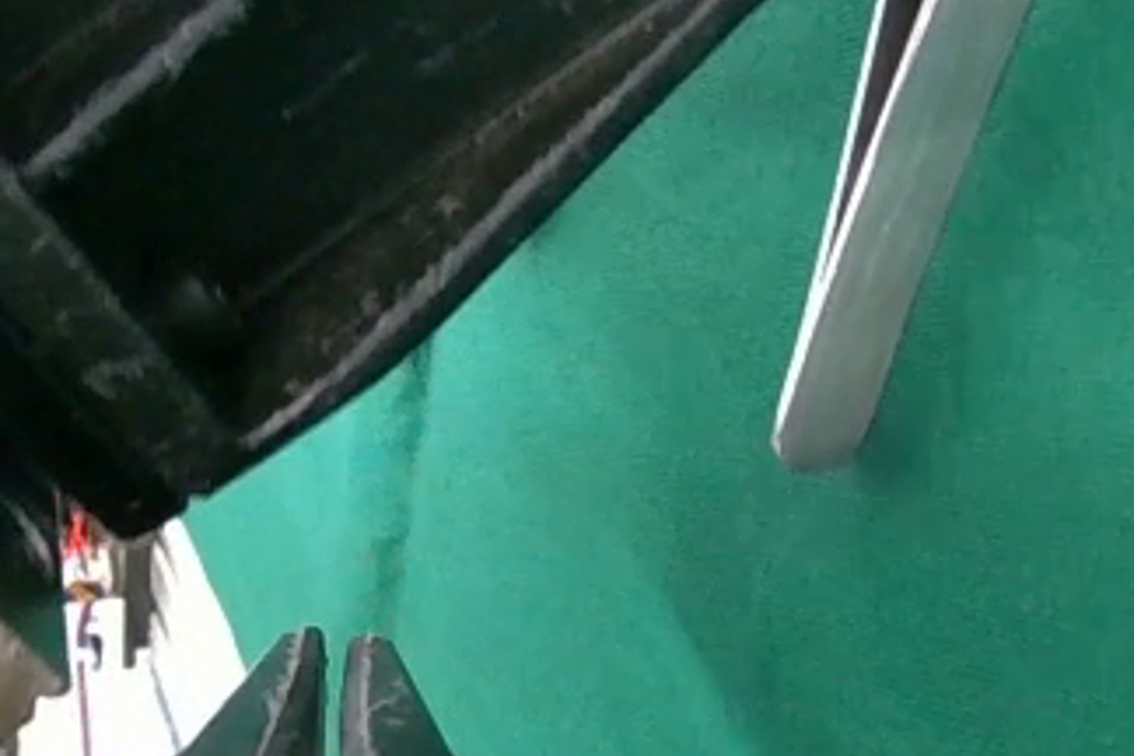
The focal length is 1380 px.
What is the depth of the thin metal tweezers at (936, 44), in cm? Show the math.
Actual size: about 1.1 cm
Opposite edges: (874, 20), (1001, 69)
Size in the image = sqrt((1001 - 874)^2 + (69 - 20)^2) = 136 px
Depth = focal length * actual size / size in the image = 1380 * 1.1 / 136 = 11.2 cm
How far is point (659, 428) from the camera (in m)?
0.165
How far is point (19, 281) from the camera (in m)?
0.078
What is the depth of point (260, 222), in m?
0.093
